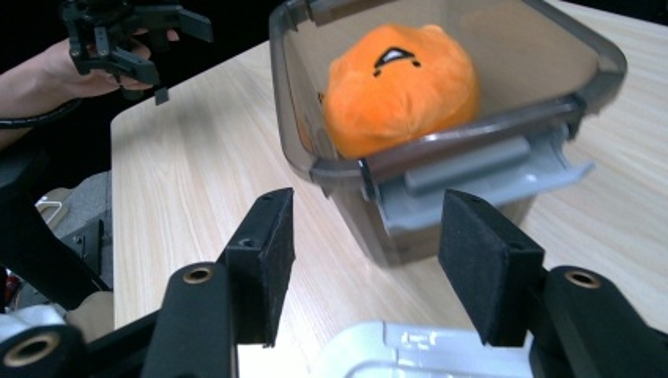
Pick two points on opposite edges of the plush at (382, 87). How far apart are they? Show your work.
Actual size ≈ 11.0 cm
Edges: (324, 107), (470, 58)
Size in pixels = √((470 − 324)² + (107 − 58)²) = 154 px
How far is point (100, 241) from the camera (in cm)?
133.8
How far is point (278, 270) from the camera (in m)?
0.083
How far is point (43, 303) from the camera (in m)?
1.207
